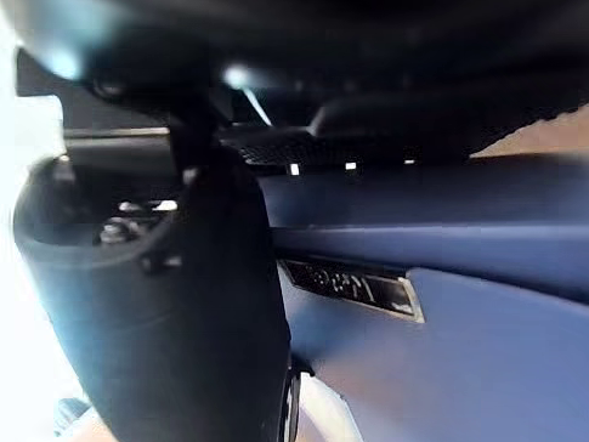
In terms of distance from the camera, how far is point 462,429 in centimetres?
8.3

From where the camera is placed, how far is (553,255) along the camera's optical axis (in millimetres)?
51

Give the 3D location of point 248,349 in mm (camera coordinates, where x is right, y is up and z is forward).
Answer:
(-8, -23, 64)

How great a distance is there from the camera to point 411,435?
0.104 meters

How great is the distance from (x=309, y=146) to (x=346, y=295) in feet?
0.115

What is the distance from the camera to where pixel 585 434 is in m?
0.058

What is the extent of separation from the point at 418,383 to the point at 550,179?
5.5 centimetres

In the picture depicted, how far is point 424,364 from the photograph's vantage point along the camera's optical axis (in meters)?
0.079

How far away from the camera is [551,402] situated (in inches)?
2.36

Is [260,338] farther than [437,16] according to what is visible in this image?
Yes

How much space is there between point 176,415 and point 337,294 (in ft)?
0.136

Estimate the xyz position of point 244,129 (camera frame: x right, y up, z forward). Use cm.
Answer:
(-0.9, 1.7, 7.1)

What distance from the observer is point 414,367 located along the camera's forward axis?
8.2 cm

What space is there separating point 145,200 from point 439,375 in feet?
0.226

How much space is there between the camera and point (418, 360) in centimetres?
7.9

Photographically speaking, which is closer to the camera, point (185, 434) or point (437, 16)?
point (437, 16)

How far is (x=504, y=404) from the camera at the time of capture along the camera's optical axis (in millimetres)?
68

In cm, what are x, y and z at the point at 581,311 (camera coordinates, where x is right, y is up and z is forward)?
(4.1, -1.3, 4.8)

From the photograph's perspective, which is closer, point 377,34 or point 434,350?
point 377,34
